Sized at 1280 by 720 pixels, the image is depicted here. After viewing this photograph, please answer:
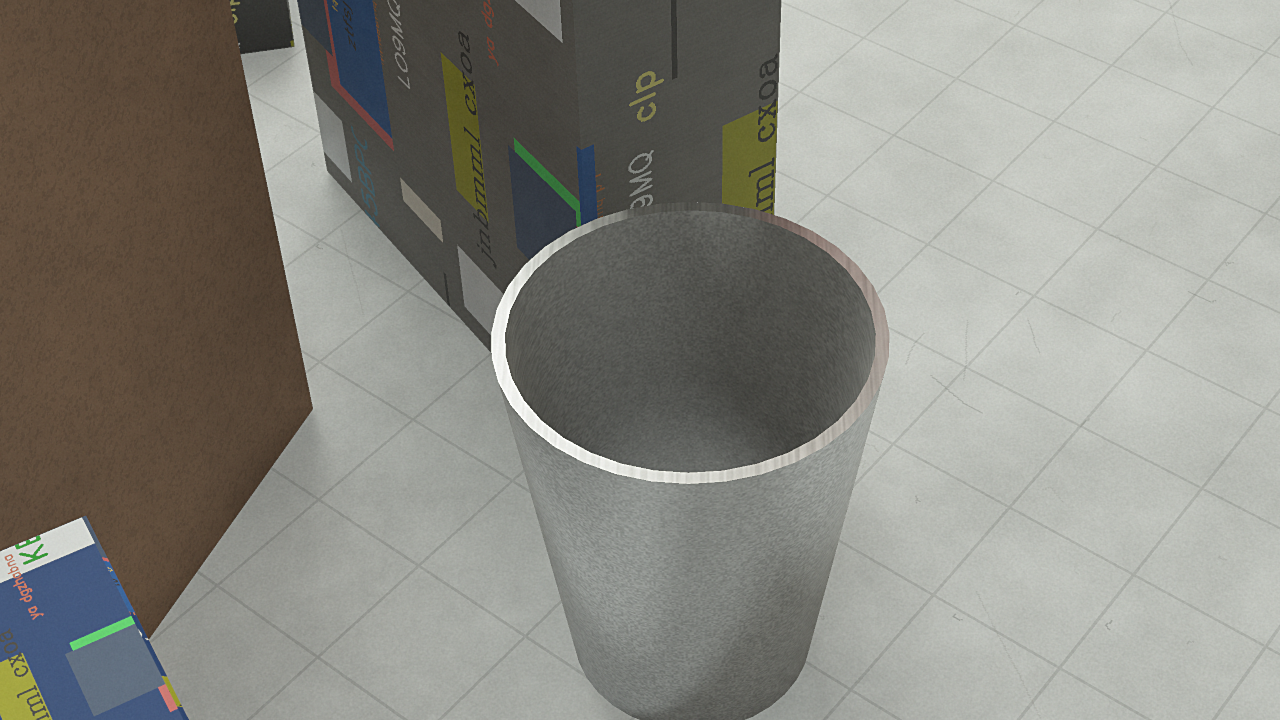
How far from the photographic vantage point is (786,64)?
682mm

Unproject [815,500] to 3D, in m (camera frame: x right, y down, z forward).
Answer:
(0.038, 0.030, 0.431)

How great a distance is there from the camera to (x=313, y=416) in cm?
57.2

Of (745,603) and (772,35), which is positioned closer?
(745,603)

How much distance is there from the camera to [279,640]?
20.35 inches

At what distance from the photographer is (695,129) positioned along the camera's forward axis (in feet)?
1.609

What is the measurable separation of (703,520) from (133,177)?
15.3 centimetres

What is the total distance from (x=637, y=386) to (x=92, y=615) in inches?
8.01

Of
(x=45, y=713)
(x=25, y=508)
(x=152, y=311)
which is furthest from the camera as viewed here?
(x=152, y=311)

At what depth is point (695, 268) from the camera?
0.478m

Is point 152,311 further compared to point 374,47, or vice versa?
point 374,47

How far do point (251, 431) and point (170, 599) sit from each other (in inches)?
1.98

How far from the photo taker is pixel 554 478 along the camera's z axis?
42.9 centimetres

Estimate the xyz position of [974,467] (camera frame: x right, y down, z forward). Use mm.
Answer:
(93, 30, 553)

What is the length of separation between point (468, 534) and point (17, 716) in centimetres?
24.2

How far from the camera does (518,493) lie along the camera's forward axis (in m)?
0.550

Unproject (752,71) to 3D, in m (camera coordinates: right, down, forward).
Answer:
(0.028, -0.071, 0.490)

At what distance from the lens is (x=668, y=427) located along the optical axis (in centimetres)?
50.8

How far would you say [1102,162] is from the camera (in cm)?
64.2

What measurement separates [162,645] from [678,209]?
0.585 feet

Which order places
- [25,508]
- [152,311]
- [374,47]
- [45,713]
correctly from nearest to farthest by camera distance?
1. [45,713]
2. [25,508]
3. [152,311]
4. [374,47]

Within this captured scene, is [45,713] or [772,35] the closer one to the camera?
[45,713]

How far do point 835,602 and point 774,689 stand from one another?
1.50 inches
